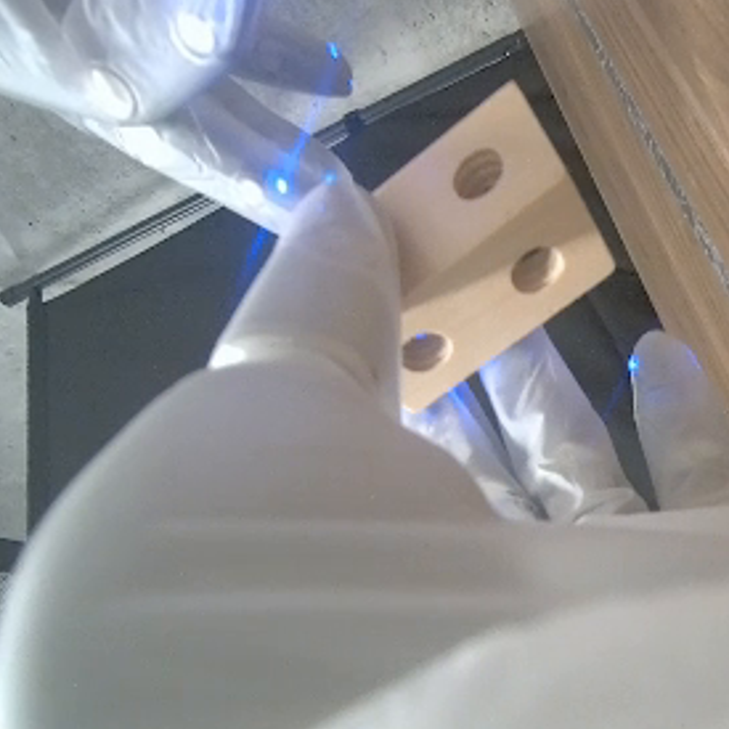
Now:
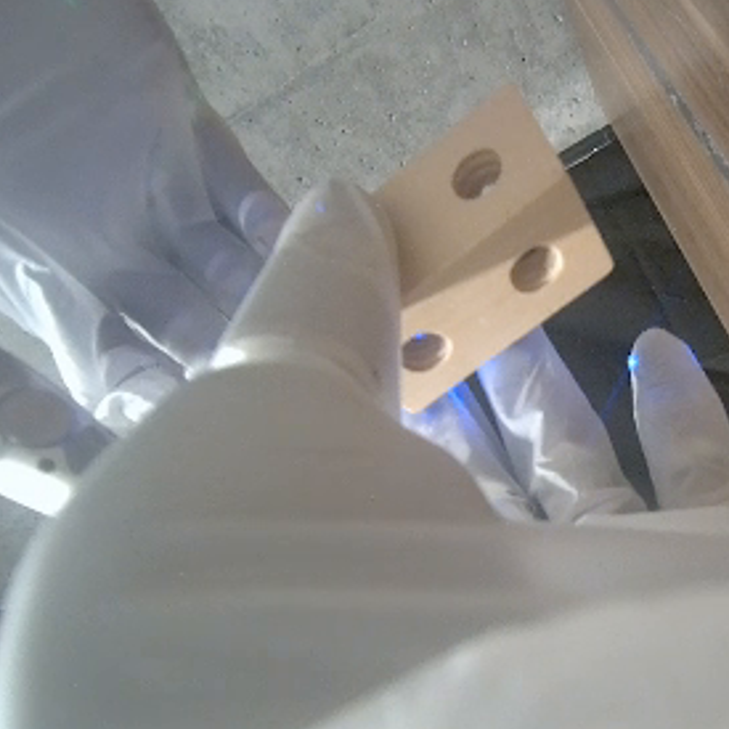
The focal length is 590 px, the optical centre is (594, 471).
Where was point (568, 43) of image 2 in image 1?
out of view
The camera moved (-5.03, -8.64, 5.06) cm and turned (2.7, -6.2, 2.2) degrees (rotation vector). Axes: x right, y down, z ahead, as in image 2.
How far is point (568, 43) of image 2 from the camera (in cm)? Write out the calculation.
In image 1: out of view, so can't triangulate
Depth ≈ 74.8 cm
